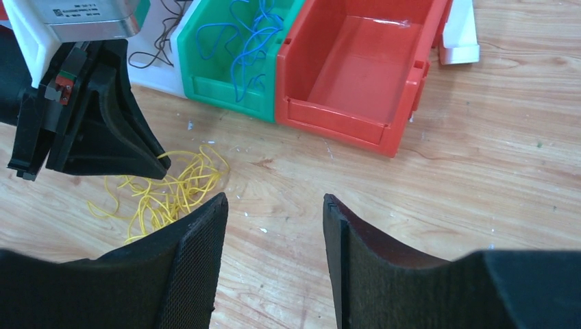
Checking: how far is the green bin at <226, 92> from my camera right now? The green bin at <226, 92> sits about 12.3 in away.
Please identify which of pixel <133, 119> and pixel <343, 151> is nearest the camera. It looks like pixel <133, 119> is nearer.
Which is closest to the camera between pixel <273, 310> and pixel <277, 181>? Should be pixel <273, 310>.
